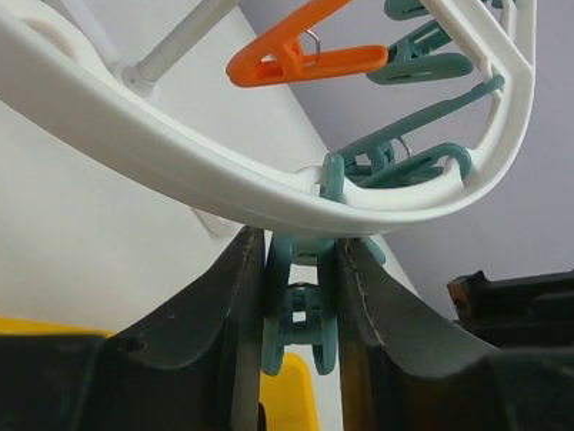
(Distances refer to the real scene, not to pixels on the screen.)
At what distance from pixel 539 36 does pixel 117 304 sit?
0.623 m

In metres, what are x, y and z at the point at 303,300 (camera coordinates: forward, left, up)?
(0.126, -0.004, -0.019)

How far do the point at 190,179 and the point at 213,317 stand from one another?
0.074ft

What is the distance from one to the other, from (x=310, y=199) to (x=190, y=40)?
1.475ft

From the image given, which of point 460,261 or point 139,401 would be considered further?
point 460,261

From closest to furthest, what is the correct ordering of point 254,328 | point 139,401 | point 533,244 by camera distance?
point 139,401
point 254,328
point 533,244

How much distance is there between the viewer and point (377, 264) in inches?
4.57

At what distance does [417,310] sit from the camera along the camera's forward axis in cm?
9.3

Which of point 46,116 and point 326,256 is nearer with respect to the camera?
point 46,116

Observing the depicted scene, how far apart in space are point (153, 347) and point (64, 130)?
0.113 ft

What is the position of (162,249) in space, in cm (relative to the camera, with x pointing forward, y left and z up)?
(52.9, 11.7, -3.1)

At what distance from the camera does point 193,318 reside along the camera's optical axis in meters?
0.088

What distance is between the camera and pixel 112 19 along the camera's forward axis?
0.610 metres

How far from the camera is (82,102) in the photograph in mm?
79

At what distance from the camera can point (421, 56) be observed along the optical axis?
192 millimetres

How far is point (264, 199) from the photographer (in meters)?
0.100

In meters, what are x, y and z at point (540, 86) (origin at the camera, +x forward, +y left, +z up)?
(0.741, -0.346, 0.176)

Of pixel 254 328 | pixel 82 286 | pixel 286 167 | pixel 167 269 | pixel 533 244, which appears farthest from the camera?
pixel 533 244

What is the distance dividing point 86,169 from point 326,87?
47.6 cm

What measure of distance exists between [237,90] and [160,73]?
202mm

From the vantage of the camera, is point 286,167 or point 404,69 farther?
point 286,167

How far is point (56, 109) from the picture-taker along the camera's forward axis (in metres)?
0.080

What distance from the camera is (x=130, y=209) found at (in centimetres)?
52.1
